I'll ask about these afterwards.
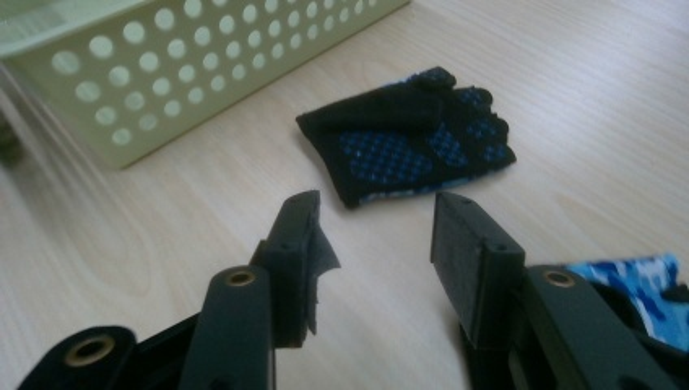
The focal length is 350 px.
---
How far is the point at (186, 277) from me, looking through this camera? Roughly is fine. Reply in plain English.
170 mm from the camera.
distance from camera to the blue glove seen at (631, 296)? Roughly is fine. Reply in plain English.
The depth is 158 mm.
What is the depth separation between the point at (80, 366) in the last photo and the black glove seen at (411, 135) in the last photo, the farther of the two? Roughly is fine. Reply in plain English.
It's 154 mm deeper.
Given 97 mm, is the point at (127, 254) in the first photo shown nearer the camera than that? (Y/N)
N
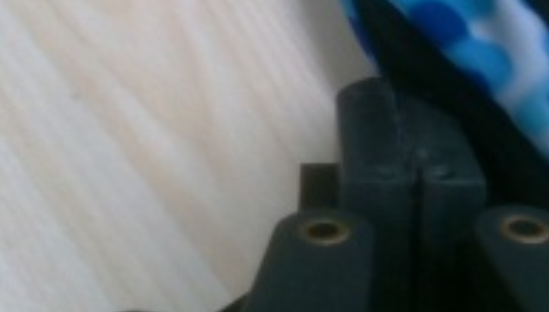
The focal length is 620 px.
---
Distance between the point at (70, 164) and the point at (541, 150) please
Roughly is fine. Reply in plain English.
I'd say 83 mm.
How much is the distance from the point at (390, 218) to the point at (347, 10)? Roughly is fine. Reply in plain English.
The distance is about 38 mm.
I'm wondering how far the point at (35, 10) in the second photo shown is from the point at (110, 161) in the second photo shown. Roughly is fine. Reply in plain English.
Estimated: 34 mm.
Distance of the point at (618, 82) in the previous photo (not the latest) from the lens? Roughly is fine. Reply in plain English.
253 mm.
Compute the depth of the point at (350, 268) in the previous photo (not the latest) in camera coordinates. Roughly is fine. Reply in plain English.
The depth is 174 mm.
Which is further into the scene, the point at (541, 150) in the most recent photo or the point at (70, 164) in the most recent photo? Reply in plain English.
The point at (70, 164) in the most recent photo, I'd say.
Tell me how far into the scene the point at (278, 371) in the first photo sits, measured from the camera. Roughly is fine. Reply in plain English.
Maybe 150 mm.
